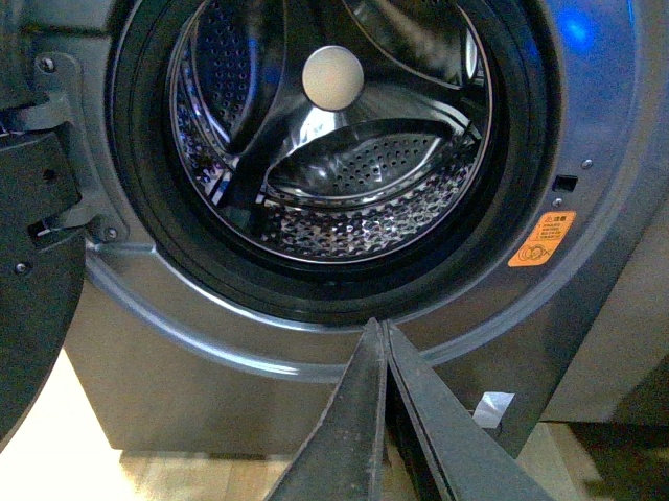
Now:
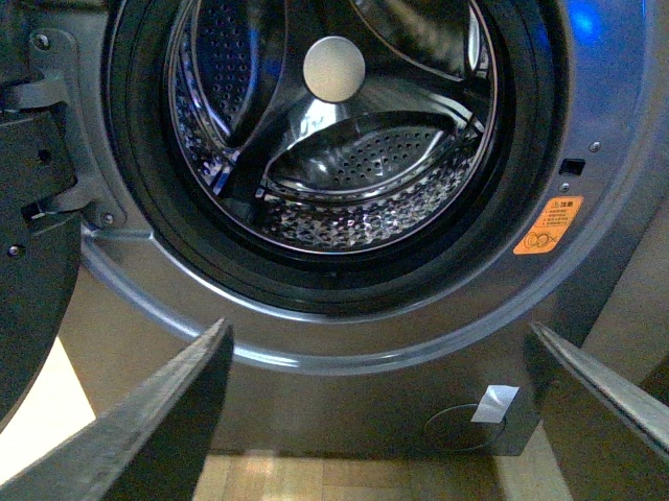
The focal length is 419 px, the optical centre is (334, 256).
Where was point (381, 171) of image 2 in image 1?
[379, 177]
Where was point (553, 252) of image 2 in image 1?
[547, 264]
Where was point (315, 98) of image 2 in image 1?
[314, 106]
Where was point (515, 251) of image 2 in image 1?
[510, 263]
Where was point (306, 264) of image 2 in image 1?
[306, 274]
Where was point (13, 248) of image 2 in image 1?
[19, 266]
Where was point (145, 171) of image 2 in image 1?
[148, 187]
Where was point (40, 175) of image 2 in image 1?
[45, 194]
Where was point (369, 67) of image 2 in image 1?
[368, 75]
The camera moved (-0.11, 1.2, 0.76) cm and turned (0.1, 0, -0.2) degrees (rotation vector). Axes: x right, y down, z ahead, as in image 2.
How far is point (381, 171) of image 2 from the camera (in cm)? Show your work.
Same point in image 1: (379, 177)
Lens distortion: small
With the camera's turn undone = (379, 177) rotated by (-0.1, 0, 0.2) degrees = (379, 178)
Parallax in y = 178 - 171 = 7 px, too small to triangulate
Estimated depth ~ 80.6 cm
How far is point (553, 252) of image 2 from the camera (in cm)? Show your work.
Same point in image 1: (547, 264)
Lens distortion: small
With the camera's turn undone = (547, 264) rotated by (-0.1, 0, 0.2) degrees = (547, 265)
Parallax in y = 265 - 252 = 13 px
Pixels from centre = 265 - 256 = 9 px
Depth = (focal length * move down - pixels from centre * move ahead) / parallax = (419 * 1.2 - 9 * 0.76) / 13 = (502.8 - 6.84) / 13 = 495.96 / 13 = 38.2 cm
